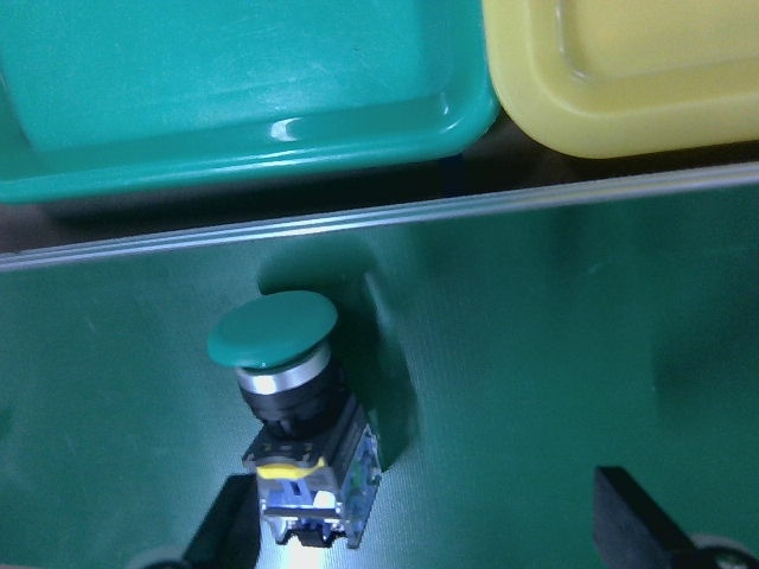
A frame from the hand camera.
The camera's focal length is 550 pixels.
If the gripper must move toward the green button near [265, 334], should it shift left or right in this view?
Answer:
left
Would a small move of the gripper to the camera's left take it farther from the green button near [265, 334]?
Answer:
no
